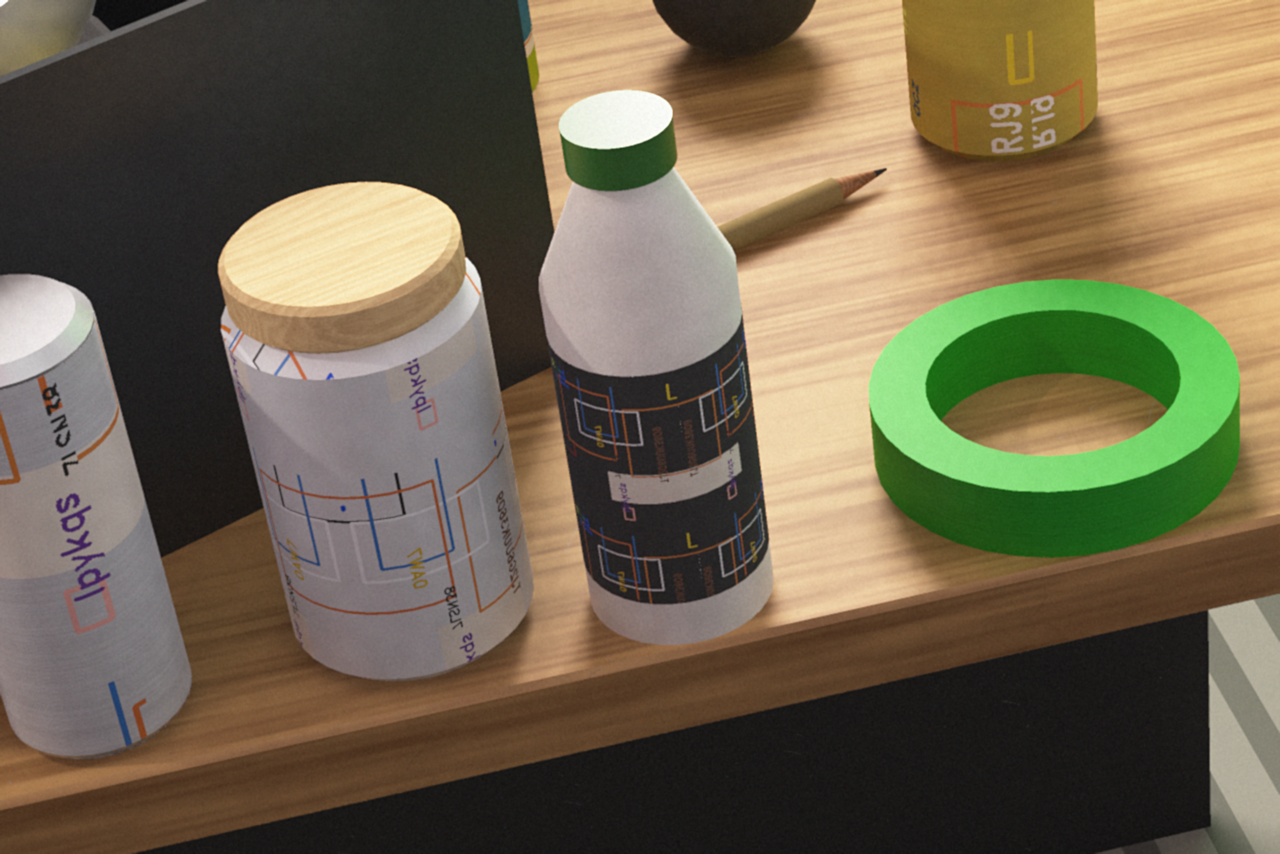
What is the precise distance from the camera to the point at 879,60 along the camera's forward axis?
1.113 m

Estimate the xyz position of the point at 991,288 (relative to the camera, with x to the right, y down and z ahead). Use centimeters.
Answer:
(11.1, -4.4, 93.6)

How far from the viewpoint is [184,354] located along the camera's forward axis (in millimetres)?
886

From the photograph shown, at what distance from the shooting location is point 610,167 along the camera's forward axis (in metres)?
0.772

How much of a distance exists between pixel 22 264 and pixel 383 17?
0.423ft

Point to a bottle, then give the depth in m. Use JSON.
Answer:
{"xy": [653, 384], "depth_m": 0.797}

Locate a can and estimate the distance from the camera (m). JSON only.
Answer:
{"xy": [76, 542], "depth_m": 0.794}

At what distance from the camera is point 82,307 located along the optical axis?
784 mm

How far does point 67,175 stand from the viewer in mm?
836

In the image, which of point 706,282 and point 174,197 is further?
point 174,197

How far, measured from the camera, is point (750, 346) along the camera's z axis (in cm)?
96.9

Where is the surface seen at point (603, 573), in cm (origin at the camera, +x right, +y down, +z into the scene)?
(-1.0, 4.2, 84.6)

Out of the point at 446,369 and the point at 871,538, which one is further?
the point at 871,538

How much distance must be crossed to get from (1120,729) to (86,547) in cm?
118.9

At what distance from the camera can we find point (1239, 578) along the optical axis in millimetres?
874

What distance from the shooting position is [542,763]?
1805 mm

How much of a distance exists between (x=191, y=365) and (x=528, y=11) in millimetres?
281

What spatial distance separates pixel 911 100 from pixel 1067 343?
0.158 metres

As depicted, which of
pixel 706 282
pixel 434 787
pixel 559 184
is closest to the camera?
pixel 706 282
